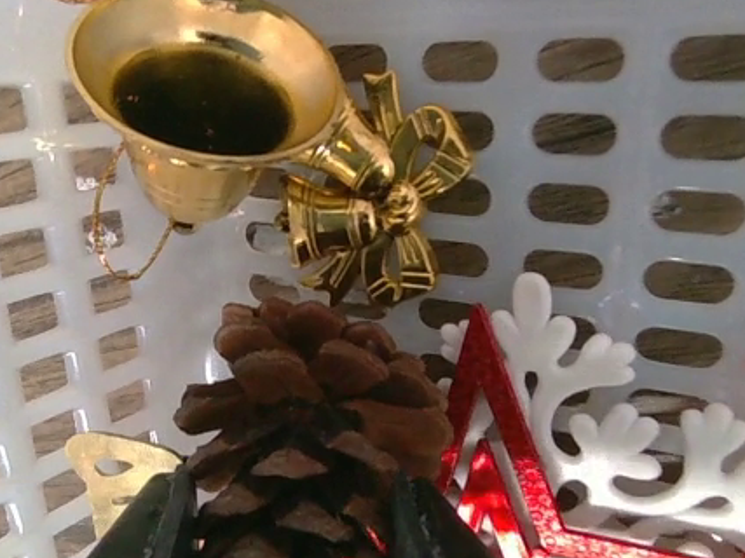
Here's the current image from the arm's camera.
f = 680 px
An arrow in the image starts at the red star and ends at the gold bow. Ignoring vertical movement, which way does it point, left or right? Answer: Left.
If the brown pine cone were pushed toward the right edge of the photo, would it get horizontally farther from the white snowflake? Answer: No.
If a robot asked for the leftmost of the gold bell and the white snowflake picked the gold bell, did it make a mistake? Answer: No.
After a horizontal mirror of the image, is the gold bell found to the left or right of the red star? Answer: Right.
